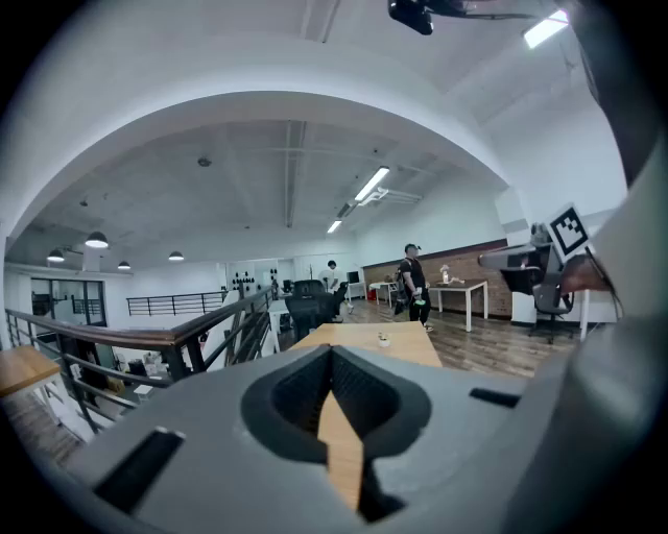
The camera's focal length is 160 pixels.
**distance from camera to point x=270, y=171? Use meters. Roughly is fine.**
2.91 meters.

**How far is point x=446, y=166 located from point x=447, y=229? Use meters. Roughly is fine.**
1.42 meters.

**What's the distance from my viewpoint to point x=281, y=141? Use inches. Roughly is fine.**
86 inches.

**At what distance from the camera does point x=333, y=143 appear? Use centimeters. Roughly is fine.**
235 centimeters.

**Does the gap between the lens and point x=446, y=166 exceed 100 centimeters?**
Yep.

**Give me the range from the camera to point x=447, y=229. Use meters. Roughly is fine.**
2.88 meters.

